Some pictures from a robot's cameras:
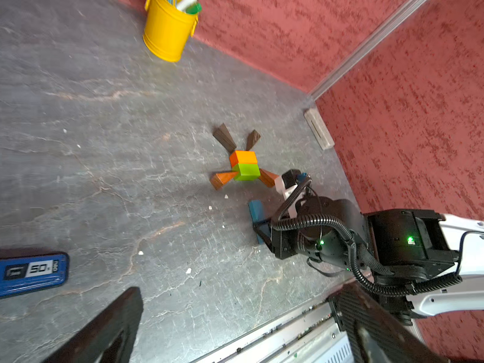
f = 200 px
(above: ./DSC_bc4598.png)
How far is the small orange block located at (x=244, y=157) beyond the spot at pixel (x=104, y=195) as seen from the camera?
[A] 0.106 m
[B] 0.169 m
[B]
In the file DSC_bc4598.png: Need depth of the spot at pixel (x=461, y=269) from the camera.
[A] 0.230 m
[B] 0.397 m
[A]
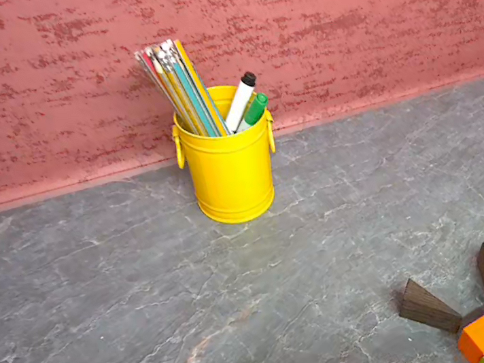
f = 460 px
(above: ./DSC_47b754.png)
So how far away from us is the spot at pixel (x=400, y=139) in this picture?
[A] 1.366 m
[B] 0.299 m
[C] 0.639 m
[C]
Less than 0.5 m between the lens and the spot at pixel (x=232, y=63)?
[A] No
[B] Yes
[A]
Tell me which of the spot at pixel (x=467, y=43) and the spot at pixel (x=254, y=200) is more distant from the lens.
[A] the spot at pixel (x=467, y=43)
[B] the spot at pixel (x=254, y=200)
[A]
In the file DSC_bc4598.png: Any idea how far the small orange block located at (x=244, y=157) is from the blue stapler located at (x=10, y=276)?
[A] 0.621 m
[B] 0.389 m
[B]
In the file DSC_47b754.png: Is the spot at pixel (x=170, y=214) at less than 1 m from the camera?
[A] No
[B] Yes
[B]
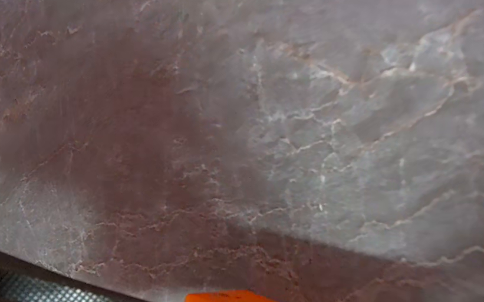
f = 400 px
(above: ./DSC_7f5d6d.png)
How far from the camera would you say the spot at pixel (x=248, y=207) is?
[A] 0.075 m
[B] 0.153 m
[B]
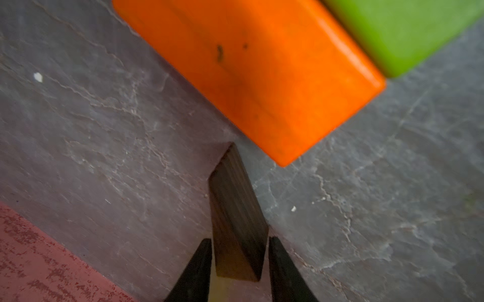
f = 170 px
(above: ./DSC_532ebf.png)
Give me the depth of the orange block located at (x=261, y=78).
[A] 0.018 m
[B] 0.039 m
[B]
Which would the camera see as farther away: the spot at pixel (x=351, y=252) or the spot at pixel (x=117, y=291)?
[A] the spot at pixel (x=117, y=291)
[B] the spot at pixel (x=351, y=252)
[A]
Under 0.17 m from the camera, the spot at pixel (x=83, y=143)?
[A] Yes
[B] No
[A]
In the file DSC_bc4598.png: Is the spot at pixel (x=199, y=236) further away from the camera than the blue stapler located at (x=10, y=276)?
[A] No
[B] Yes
[B]
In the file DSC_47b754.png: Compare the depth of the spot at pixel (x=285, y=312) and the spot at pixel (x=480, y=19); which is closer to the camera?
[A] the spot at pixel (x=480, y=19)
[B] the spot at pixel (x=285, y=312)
[B]
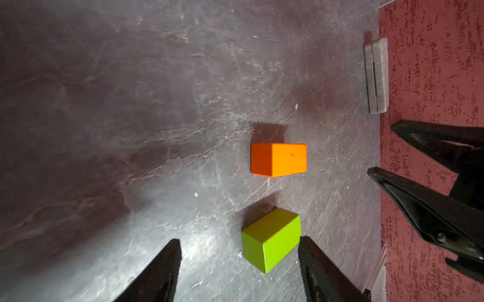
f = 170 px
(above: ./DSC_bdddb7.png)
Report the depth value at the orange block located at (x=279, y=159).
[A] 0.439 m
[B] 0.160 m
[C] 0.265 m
[B]
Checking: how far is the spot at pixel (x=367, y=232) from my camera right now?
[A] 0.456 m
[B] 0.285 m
[A]
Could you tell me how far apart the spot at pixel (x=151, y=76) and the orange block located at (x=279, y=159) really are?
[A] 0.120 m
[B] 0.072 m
[A]
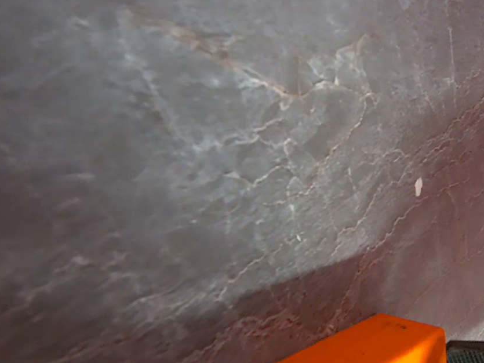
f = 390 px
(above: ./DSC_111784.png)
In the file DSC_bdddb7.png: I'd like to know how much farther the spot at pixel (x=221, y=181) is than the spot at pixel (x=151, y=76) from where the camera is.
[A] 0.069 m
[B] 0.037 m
[B]
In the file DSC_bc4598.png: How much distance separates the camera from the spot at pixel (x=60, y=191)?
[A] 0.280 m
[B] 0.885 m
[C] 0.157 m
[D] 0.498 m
[A]
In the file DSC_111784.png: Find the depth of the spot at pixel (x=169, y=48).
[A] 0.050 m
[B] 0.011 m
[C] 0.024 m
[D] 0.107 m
[D]
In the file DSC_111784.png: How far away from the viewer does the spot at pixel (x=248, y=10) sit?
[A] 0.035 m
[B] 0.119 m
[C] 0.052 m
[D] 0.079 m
[B]
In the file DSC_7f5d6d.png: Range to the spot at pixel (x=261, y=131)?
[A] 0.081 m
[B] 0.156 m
[B]
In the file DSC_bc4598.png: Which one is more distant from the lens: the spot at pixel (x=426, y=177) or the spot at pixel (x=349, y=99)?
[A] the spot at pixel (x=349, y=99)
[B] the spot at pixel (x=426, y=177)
[A]
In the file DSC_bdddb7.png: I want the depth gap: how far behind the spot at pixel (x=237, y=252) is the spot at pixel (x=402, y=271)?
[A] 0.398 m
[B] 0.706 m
[A]
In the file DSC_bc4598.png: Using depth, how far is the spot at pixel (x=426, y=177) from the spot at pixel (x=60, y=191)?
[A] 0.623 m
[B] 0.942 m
[B]
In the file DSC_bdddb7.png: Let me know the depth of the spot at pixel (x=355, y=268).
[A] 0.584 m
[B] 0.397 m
[B]
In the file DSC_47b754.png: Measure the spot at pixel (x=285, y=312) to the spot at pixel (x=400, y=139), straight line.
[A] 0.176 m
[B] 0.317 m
[B]
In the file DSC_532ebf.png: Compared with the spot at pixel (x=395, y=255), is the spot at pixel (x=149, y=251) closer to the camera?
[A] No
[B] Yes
[A]
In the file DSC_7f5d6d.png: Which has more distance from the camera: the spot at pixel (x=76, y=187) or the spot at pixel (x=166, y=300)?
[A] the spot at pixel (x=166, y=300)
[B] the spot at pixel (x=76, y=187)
[B]
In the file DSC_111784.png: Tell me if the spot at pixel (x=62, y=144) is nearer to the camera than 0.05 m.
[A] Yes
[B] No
[B]
